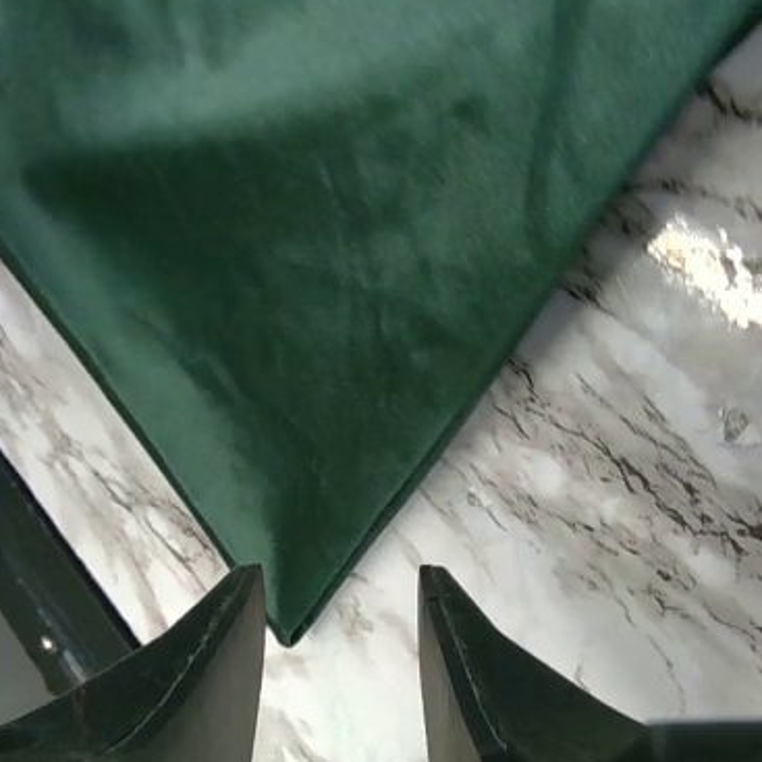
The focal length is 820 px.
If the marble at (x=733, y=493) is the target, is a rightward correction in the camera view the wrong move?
No
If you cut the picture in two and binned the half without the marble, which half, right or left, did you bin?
Left
